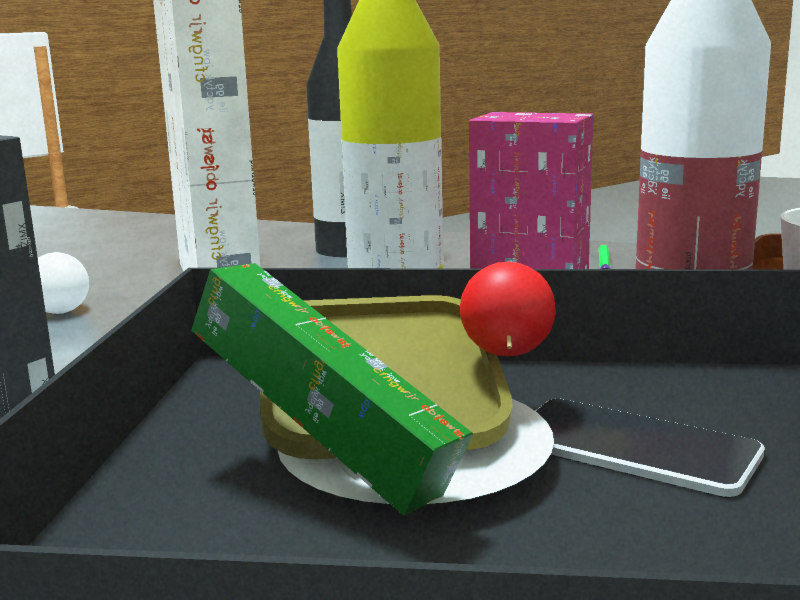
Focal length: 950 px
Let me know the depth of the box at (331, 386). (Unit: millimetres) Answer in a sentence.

Judging by eye, the box at (331, 386) is 497 mm from the camera.

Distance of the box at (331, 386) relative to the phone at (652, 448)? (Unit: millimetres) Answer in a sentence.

Going straight from the phone at (652, 448) to the box at (331, 386) covers 202 mm.

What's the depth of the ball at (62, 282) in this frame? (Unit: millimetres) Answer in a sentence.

Along the camera's viewing axis, the ball at (62, 282) is 861 mm out.

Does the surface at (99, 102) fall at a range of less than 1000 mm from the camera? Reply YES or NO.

NO

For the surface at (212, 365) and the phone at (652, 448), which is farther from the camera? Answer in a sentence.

Between the surface at (212, 365) and the phone at (652, 448), the greater distance from the camera belongs to the surface at (212, 365).

